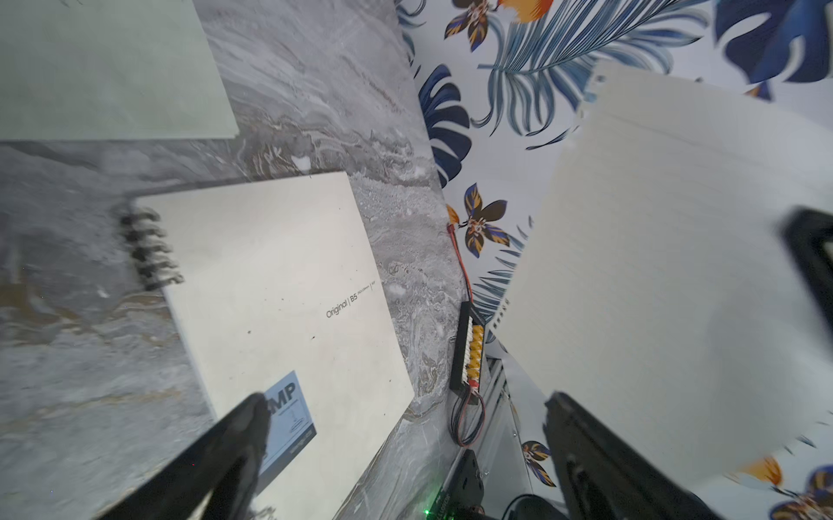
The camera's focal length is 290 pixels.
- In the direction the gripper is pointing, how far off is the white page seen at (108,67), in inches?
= 5.6
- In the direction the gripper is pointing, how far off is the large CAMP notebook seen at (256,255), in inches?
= 5.5
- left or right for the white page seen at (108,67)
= left
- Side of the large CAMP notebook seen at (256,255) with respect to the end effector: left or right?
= left
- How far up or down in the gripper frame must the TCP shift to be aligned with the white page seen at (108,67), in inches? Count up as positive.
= 3.9
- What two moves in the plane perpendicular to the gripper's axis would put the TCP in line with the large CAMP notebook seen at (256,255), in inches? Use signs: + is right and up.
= [-4.8, -0.9]
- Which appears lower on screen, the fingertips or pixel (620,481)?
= pixel (620,481)
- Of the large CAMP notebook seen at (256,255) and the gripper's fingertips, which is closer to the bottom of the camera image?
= the gripper's fingertips
